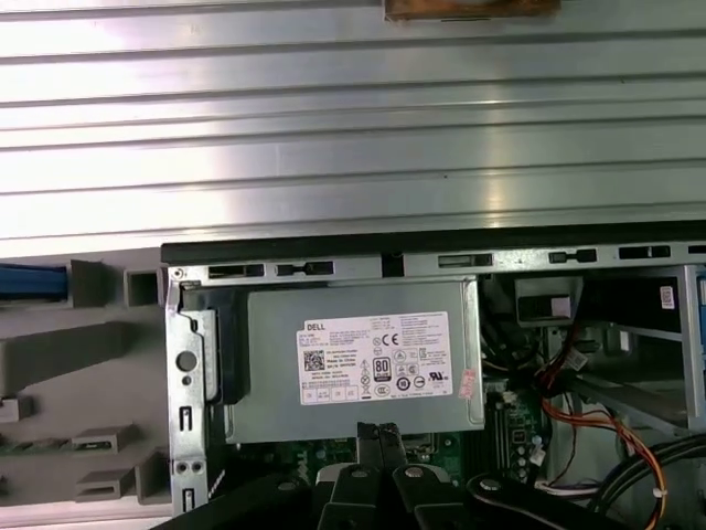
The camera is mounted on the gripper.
For pixel (594,293) and pixel (276,296), which is farther from the camera?
Answer: pixel (594,293)
For pixel (291,118) and pixel (313,286), which is farther from the camera?
Answer: pixel (291,118)
For pixel (564,311) and pixel (623,167), which is farther from the camera?
Answer: pixel (623,167)
